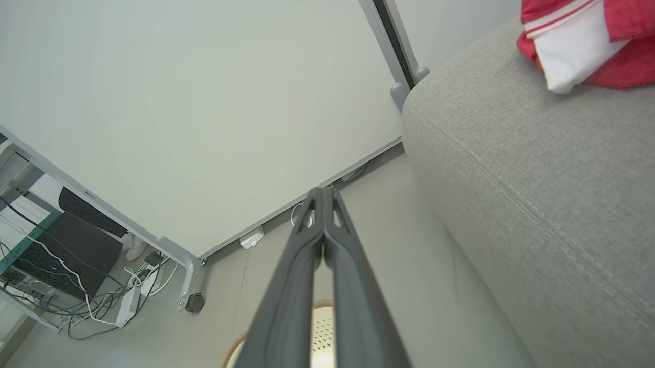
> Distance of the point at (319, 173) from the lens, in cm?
84.3 cm or so.
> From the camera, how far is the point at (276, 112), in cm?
Somewhere near 70.9 cm.
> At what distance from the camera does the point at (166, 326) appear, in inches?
I'd estimate 36.3 in.
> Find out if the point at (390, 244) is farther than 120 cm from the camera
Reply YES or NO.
NO
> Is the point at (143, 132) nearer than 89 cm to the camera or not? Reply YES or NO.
YES
